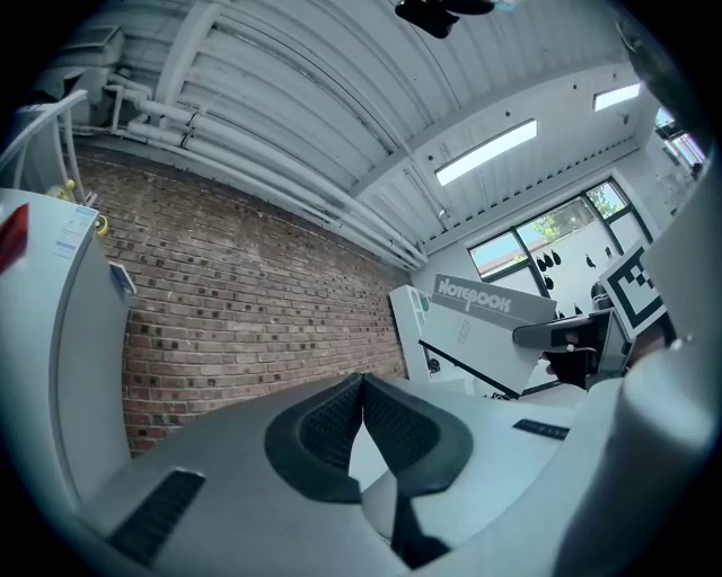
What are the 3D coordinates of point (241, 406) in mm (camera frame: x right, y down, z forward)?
(-56, 56, 62)

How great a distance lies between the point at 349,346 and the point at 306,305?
0.51 metres

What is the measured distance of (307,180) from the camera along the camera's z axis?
4.301 ft

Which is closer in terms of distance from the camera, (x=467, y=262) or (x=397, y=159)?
(x=397, y=159)

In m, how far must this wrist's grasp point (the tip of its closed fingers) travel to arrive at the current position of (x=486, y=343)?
0.21

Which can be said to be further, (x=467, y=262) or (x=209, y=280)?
(x=467, y=262)

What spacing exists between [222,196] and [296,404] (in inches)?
61.24

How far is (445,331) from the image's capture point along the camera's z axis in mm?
270

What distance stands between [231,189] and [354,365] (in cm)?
178.0

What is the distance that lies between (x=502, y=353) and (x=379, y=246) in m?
2.19

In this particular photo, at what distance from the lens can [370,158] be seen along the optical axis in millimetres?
1474

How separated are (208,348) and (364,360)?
3.952ft

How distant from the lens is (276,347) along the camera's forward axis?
957 mm

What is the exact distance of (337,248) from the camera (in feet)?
5.97

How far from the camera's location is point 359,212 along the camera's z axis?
1632 mm

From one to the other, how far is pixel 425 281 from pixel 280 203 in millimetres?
2600

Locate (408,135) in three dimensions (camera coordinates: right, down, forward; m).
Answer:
(0.477, -1.472, 1.269)

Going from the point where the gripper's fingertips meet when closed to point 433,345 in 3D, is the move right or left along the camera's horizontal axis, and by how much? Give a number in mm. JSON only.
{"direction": "right", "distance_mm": 125}

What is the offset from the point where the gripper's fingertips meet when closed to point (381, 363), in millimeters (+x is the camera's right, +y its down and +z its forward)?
(221, 704, 1519)

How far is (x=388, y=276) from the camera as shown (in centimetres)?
250.4

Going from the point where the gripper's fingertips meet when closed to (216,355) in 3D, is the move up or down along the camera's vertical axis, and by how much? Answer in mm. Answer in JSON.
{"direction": "down", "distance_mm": 290}

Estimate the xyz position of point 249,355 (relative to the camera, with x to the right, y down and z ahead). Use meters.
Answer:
(-0.611, 0.375, 0.821)

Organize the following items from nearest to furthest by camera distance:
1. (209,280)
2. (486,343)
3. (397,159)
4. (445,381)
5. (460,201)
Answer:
1. (486,343)
2. (209,280)
3. (397,159)
4. (445,381)
5. (460,201)

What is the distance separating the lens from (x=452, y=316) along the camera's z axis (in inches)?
10.38

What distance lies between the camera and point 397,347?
195.8 cm

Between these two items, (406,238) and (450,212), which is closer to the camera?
(450,212)

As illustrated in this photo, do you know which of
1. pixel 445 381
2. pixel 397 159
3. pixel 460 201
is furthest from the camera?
pixel 460 201
